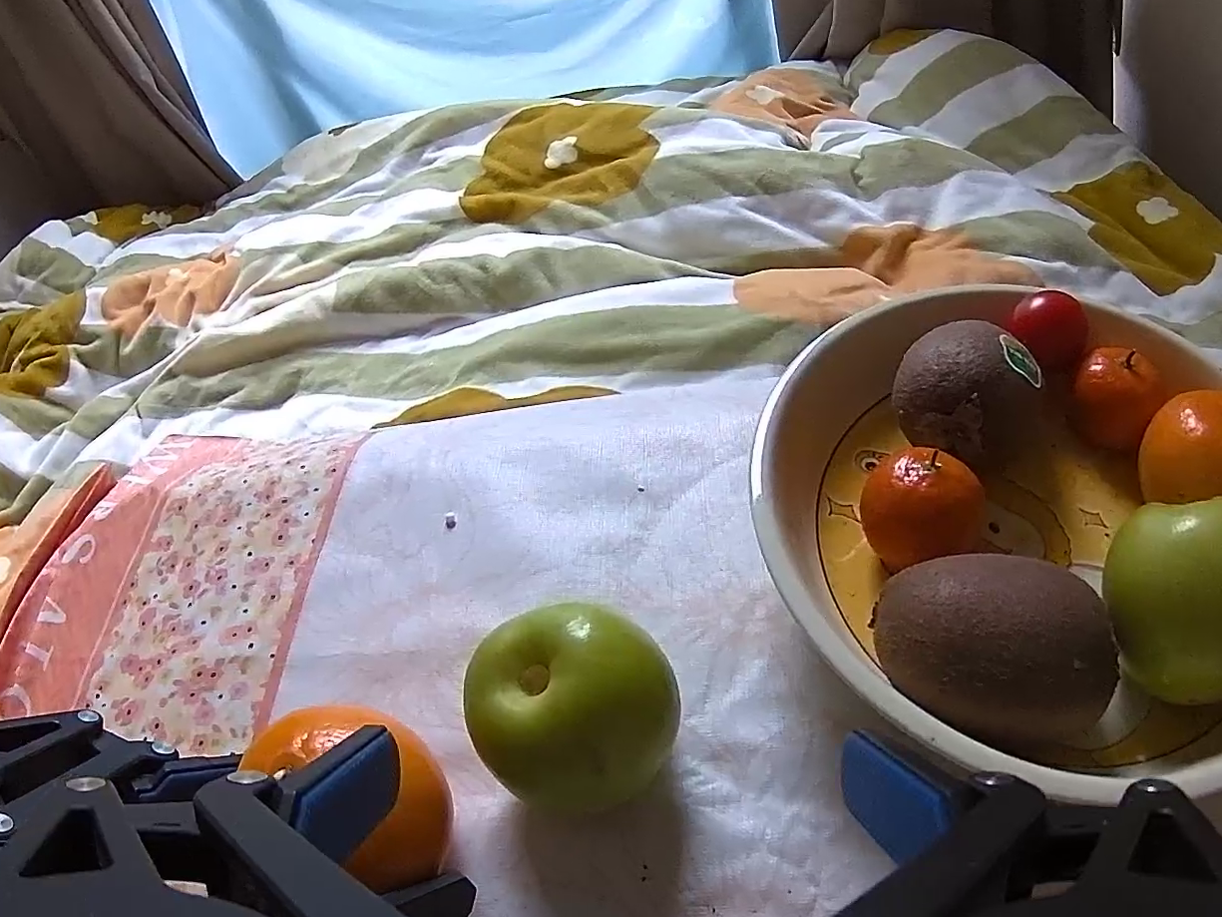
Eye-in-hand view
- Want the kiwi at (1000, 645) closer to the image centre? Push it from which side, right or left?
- right
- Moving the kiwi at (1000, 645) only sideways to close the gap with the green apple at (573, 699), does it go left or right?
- left
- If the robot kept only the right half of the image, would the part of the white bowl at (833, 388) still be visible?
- yes
